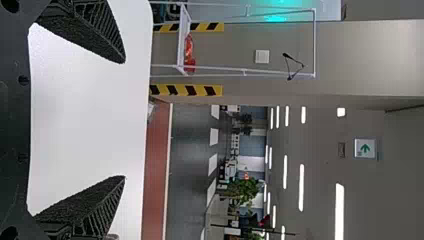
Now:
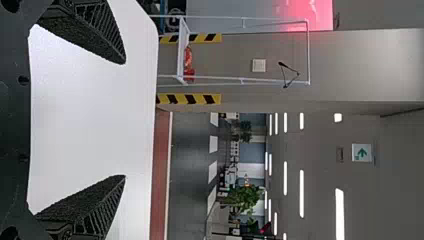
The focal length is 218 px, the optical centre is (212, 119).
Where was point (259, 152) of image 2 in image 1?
[259, 145]
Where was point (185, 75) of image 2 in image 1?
[185, 65]
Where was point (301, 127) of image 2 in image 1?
[303, 121]
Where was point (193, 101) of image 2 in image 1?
[194, 92]
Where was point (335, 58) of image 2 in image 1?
[342, 50]
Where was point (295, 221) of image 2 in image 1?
[294, 214]
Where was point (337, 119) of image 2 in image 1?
[340, 114]
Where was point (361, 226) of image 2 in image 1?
[361, 222]
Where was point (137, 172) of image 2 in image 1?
[126, 168]
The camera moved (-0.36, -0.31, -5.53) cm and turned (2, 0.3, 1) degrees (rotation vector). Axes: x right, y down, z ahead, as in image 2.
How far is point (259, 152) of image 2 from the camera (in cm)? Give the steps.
In image 1: (259, 145)
Lens distortion: small
Corrected for the turn = (259, 145) rotated by (-2, -0.3, -1) degrees = (259, 152)
Shift in x = 259 − 259 = 0 px, too small to triangulate
Estimated depth ≈ 1189.1 cm
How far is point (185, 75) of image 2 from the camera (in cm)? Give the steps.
In image 1: (185, 65)
Lens distortion: small
Corrected for the turn = (185, 65) rotated by (-2, -0.3, -1) degrees = (183, 73)
Shift in x = 183 − 185 = -2 px, too small to triangulate
Estimated depth ≈ 200.6 cm
